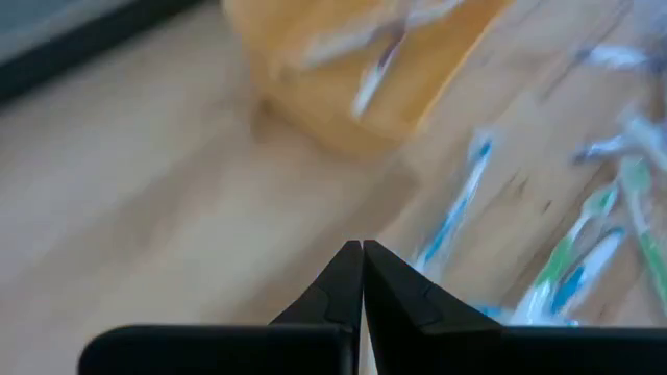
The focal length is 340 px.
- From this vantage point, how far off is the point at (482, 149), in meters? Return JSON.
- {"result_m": 0.281}
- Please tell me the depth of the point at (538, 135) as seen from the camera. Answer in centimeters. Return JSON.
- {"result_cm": 29.7}
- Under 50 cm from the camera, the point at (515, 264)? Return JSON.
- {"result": true}
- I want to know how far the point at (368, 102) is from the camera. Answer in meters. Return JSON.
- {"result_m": 0.231}
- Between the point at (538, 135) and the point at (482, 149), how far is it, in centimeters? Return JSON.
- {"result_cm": 6.1}
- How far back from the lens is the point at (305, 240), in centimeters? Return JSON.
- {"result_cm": 23.2}
